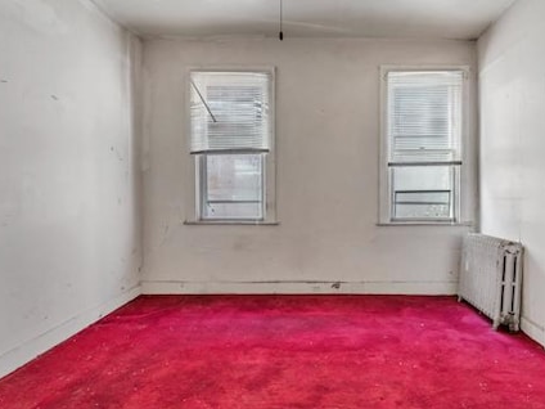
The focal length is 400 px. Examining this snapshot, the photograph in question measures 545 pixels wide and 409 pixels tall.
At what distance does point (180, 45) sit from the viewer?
4.39 metres

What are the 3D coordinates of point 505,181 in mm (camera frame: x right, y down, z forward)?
(2067, -198, 3324)

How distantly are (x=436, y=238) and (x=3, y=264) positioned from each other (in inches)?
144

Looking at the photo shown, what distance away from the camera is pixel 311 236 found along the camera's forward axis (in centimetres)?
428

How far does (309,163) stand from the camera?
426cm

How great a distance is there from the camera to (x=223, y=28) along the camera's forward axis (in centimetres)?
408

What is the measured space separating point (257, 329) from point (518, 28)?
326 cm

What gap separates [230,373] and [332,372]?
0.63 meters

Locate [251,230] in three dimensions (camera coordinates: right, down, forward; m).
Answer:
(-0.21, 0.28, 4.37)

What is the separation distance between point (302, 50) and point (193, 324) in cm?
290

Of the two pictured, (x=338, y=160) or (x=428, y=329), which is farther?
(x=338, y=160)

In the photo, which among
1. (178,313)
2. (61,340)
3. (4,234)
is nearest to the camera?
(4,234)

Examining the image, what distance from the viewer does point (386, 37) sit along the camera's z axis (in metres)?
4.06

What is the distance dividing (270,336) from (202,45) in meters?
3.05

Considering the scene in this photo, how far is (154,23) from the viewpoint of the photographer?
4.02 metres

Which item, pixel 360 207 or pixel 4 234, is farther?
pixel 360 207

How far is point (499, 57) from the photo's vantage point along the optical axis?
340cm

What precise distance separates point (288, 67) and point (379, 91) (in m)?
1.00

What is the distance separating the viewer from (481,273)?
3466 mm

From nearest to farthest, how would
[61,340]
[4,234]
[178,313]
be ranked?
[4,234] → [61,340] → [178,313]

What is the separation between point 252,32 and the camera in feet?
13.6

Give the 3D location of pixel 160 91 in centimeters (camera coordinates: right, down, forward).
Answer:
(-117, -120, 444)

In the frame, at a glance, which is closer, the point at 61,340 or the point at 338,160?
the point at 61,340
